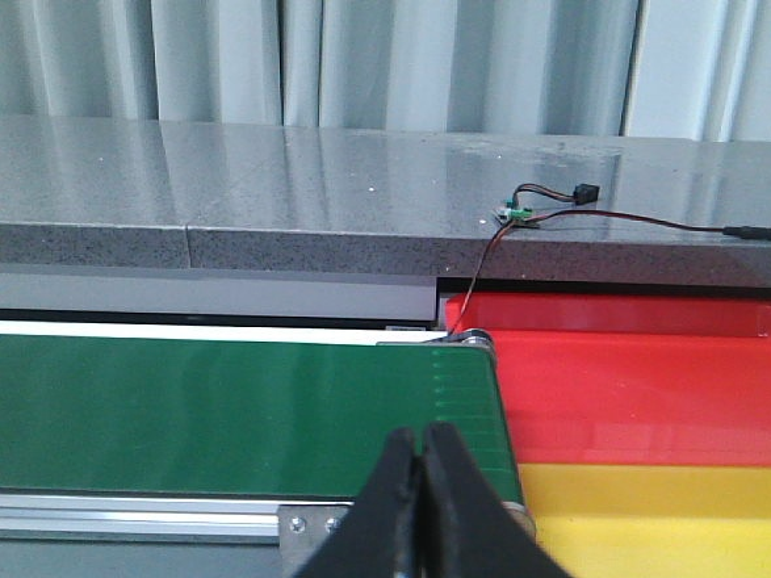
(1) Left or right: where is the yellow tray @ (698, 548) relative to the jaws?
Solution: Right.
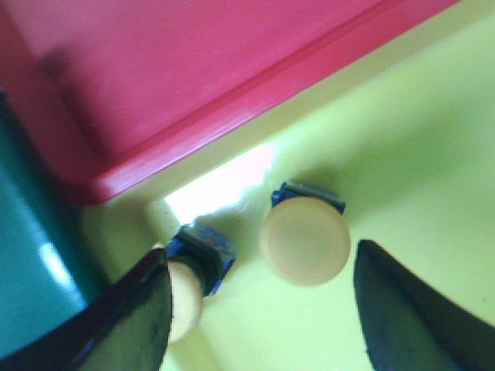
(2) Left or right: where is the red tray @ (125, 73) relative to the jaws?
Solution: Left.
